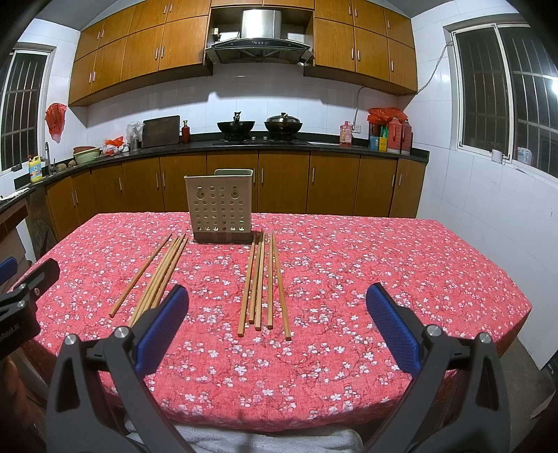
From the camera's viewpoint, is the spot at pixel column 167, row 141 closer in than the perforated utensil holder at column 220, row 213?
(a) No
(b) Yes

a

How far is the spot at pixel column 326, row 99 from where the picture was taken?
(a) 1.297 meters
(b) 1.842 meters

b

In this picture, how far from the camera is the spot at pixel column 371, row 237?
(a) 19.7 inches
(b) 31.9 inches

a

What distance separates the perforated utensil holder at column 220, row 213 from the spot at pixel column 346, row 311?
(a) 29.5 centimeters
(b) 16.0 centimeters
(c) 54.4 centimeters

a

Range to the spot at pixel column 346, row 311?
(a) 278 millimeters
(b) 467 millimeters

a

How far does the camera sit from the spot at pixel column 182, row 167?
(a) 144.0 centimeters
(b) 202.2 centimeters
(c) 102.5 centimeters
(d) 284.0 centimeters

a

